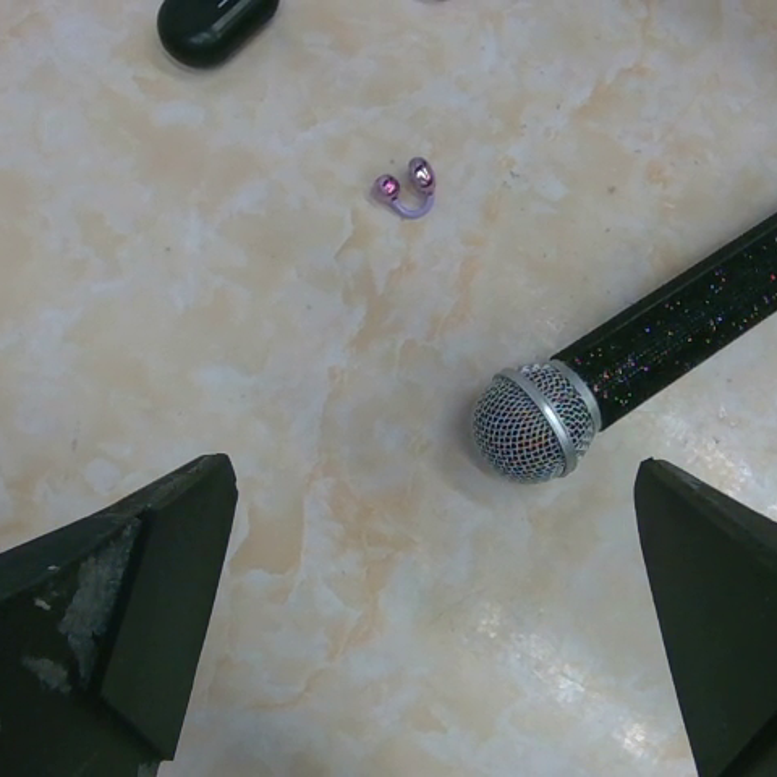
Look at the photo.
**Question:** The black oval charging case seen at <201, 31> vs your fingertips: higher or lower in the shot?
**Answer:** The black oval charging case seen at <201, 31> is higher in the shot.

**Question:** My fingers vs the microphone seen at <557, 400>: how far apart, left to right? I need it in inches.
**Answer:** To be in line with the microphone seen at <557, 400>, the fingertips should slide 2.0 in to the right.

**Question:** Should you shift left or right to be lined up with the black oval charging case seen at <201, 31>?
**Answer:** Compared with the jaws, the black oval charging case seen at <201, 31> is off to the left.

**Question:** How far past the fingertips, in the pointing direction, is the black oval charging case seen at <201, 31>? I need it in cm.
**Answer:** Projected onto the approach axis, the distance from the fingertips to the black oval charging case seen at <201, 31> comes to 26.4 cm.

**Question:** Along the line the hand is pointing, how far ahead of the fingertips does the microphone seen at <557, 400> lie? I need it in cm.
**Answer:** Along where the gripper points, the separation between its tips and the microphone seen at <557, 400> is 9.5 cm.

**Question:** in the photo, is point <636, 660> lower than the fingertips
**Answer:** Yes.

